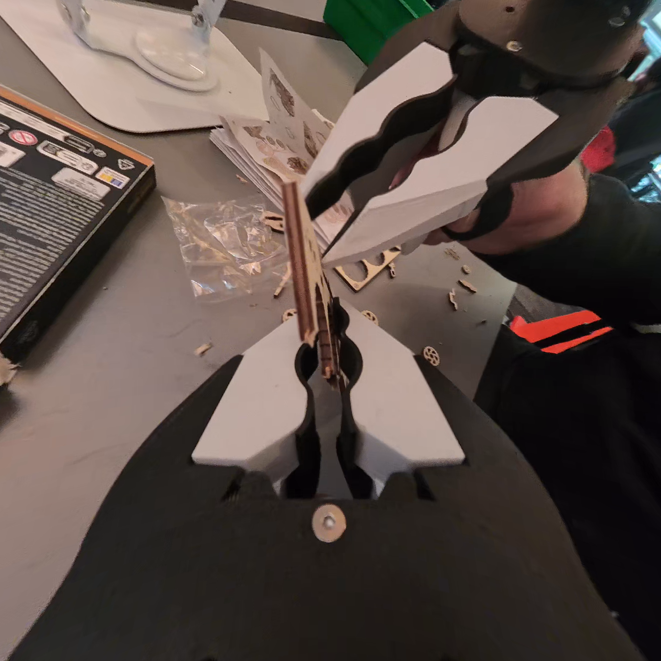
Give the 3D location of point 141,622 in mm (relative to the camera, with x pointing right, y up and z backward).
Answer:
(-27, -41, -39)

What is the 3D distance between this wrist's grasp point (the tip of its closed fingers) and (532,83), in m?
0.121

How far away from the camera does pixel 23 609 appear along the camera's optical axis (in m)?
0.113

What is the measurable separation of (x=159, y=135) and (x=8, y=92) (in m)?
0.091

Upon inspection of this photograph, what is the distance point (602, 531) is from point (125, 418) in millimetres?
337

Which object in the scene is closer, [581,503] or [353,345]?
[353,345]

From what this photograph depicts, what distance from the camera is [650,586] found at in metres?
0.185

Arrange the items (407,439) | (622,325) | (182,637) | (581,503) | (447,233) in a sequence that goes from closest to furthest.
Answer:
(182,637) < (407,439) < (447,233) < (581,503) < (622,325)

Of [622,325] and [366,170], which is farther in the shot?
[622,325]

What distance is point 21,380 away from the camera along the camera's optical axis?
0.141 m

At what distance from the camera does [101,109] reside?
8.86 inches

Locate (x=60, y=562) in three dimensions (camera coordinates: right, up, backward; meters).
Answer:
(-0.119, -0.103, -0.123)

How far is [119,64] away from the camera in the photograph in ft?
0.832

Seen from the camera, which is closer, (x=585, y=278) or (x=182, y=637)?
(x=182, y=637)

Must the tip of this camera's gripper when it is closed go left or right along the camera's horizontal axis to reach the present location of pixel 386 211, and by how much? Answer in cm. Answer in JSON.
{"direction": "right", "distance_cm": 2.0}

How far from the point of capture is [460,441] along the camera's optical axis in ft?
0.220

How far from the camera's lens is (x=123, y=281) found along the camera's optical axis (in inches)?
7.18

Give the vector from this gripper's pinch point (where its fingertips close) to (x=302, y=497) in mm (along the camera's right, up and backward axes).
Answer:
(-18, -124, -27)

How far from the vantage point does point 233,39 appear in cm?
36.9

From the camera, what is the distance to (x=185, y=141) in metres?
0.258

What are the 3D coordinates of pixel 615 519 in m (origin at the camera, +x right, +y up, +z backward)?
(0.208, -0.138, -0.203)

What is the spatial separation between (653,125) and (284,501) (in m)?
2.622

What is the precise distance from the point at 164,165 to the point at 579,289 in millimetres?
394

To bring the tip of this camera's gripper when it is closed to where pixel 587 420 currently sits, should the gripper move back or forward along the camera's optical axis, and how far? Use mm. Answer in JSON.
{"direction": "forward", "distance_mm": 86}

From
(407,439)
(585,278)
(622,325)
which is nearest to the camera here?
(407,439)

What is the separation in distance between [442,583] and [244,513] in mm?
34

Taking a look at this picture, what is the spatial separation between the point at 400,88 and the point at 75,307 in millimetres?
205
